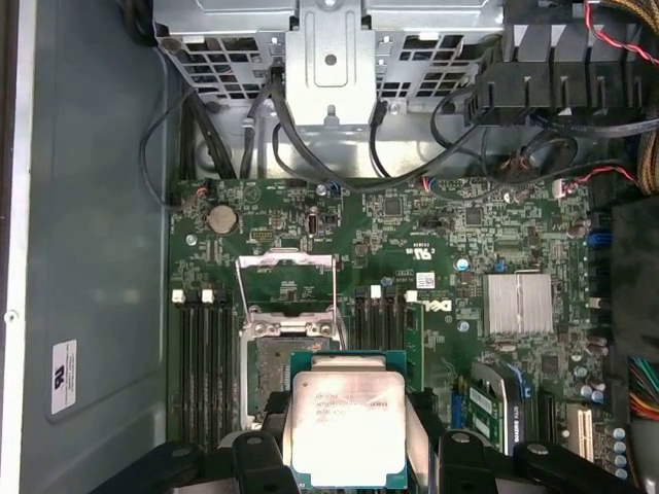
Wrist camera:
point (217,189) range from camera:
298 mm.
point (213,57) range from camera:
248 mm.
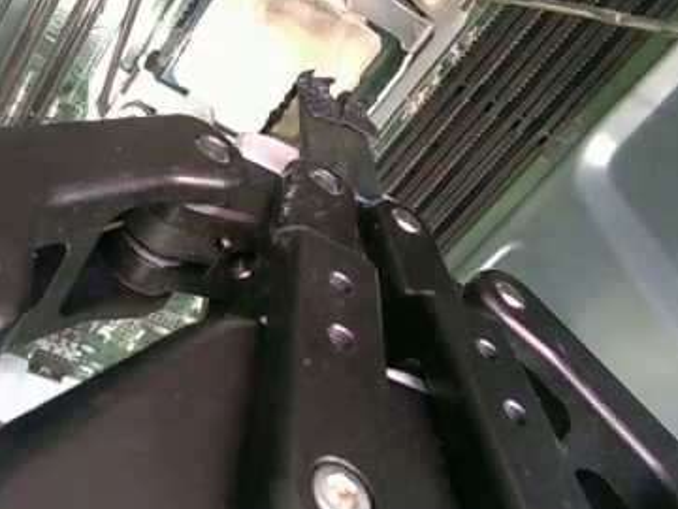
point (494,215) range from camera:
234 mm.
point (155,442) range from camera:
68 mm.
